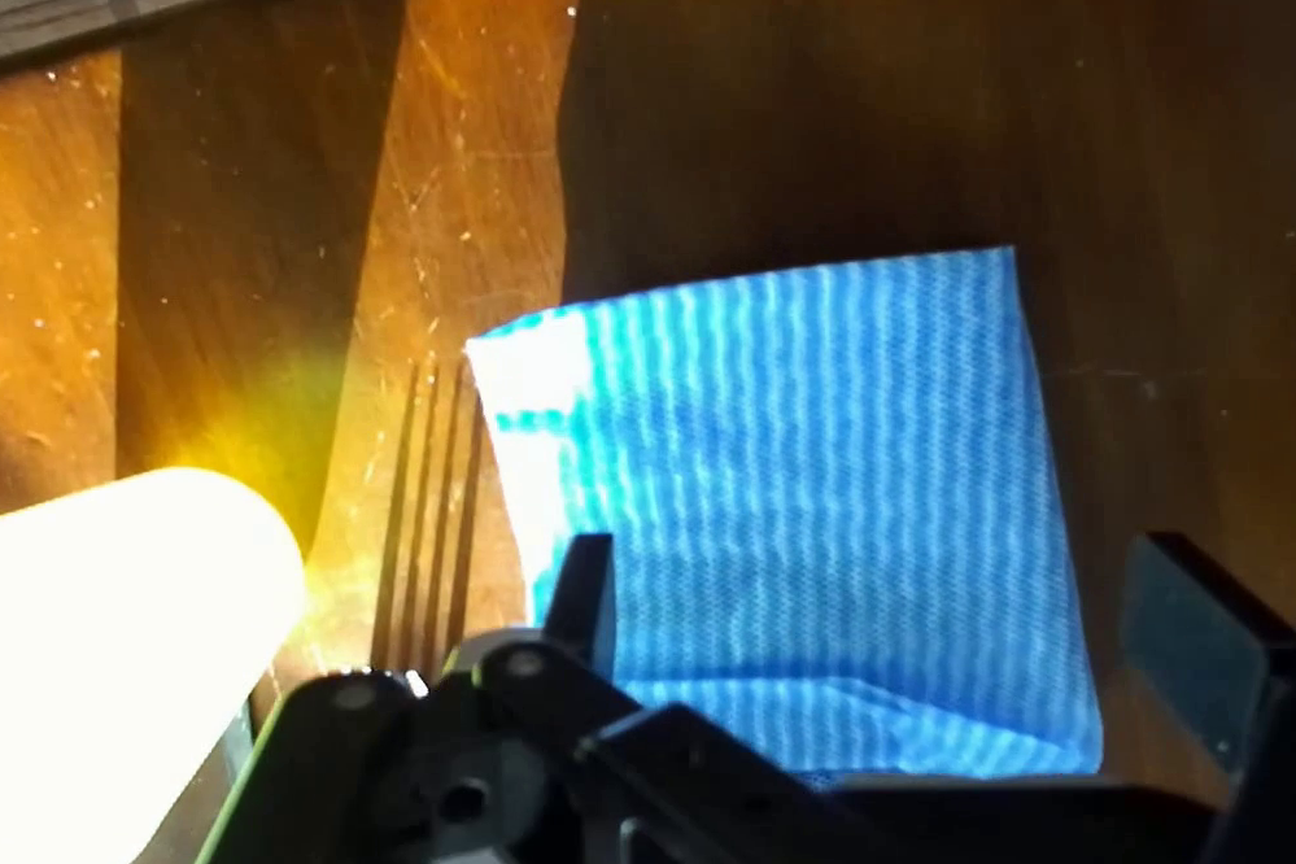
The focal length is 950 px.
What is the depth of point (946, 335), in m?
0.224
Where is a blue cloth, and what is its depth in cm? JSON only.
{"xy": [819, 478], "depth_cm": 23.8}
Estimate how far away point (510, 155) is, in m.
0.231
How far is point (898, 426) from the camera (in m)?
0.232
